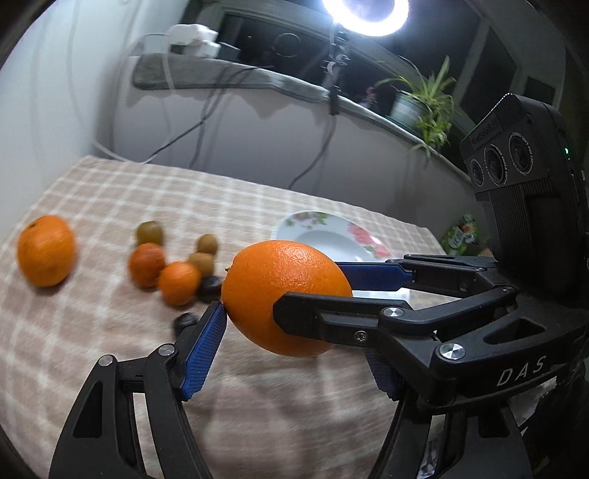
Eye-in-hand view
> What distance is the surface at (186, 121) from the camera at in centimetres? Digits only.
40.5
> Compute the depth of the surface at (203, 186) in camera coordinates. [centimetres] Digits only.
31.9
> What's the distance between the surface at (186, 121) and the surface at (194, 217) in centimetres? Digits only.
29.3
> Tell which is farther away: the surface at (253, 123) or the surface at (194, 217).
surface at (253, 123)
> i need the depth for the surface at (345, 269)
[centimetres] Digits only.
14.9
